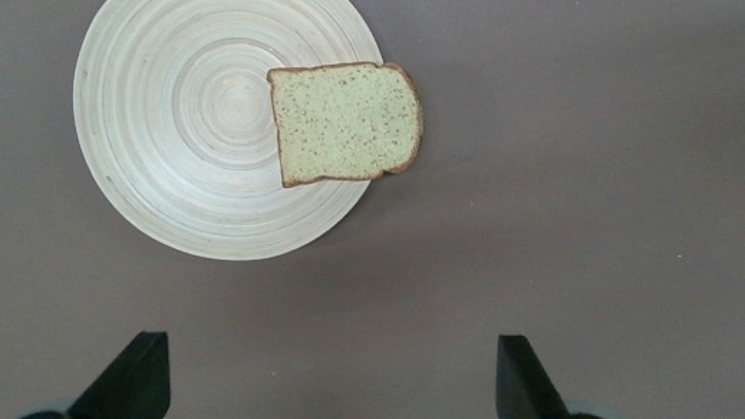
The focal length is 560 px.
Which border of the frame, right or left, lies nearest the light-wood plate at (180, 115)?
Left.
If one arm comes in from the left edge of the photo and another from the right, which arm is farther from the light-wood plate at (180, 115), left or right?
Right.
